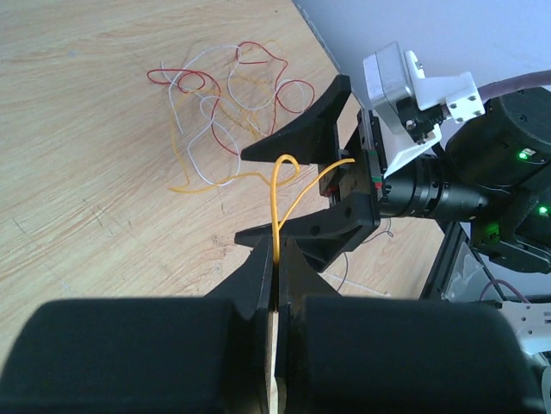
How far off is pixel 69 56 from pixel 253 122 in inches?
9.55

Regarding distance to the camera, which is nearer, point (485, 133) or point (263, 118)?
point (485, 133)

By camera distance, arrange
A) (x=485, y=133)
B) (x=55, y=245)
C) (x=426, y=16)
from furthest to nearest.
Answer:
(x=426, y=16) > (x=55, y=245) > (x=485, y=133)

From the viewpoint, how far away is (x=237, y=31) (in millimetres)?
537

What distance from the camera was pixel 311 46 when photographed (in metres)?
0.643

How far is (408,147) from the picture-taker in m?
0.214

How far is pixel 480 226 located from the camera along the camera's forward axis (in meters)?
0.280

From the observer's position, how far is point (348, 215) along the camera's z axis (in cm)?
22.6

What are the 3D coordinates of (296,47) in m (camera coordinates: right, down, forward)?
(0.038, -0.293, 0.615)

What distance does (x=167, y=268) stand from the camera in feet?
1.234

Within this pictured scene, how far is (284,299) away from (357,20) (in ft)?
2.385

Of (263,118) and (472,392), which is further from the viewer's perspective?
(263,118)

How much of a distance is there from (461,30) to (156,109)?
535 mm

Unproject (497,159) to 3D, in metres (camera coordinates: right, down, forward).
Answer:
(0.149, -0.032, 0.225)

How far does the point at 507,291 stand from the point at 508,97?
2.684 feet

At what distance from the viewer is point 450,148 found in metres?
0.255

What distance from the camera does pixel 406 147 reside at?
21.5 centimetres
